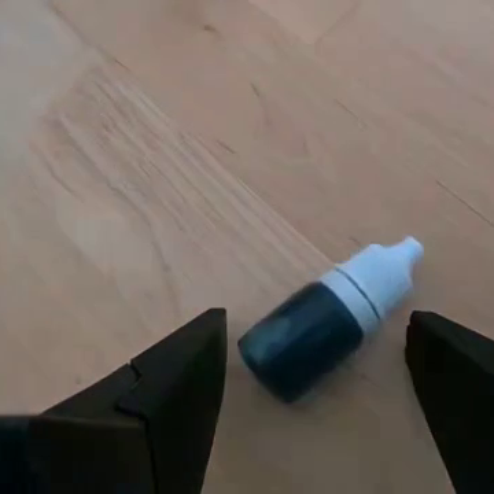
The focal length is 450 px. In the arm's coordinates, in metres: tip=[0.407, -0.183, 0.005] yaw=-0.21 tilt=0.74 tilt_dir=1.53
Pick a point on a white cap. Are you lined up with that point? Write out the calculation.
White cap: at (369, 281)
Going straight down, the gripper lands at: (316, 324)
Offset right in the image ≈ 0.013 m
Offset up in the image ≈ 0.008 m
Image right, in the arm's axes = (cos(yaw), sin(yaw)) = (cos(-0.21), sin(-0.21)) = (0.978, -0.208)
Image up, in the arm's axes = (-sin(yaw), cos(yaw)) = (0.208, 0.978)
Move = offset right · image right + offset up · image up = 0.013 · (0.978, -0.208) + 0.008 · (0.208, 0.978) = (0.014, 0.005) m
New position = tip + move = (0.407, -0.183) + (0.014, 0.005) = (0.421, -0.178) m
Length of the move = √(0.014² + 0.005²) = 0.015 m
Lined up (within 0.02 m)? 0.015 < 0.02, so yes
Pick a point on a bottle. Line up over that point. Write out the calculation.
Bottle: at (302, 340)
Going straight down, the gripper lands at: (316, 324)
Offset right in the image ≈ -0.003 m
Offset up in the image ≈ -0.006 m
Image right, in the arm's axes = (cos(yaw), sin(yaw)) = (cos(-0.21), sin(-0.21)) = (0.978, -0.208)
Image up, in the arm's axes = (-sin(yaw), cos(yaw)) = (0.208, 0.978)
Move = offset right · image right + offset up · image up = -0.003 · (0.978, -0.208) + (-0.006) · (0.208, 0.978) = (-0.004, -0.005) m
New position = tip + move = (0.407, -0.183) + (-0.004, -0.005) = (0.403, -0.188) m
Length of the move = √((-0.004)² + (-0.005)²) = 0.006 m
Lined up to begin with (within 0.02 m)? 0.006 < 0.02, so yes
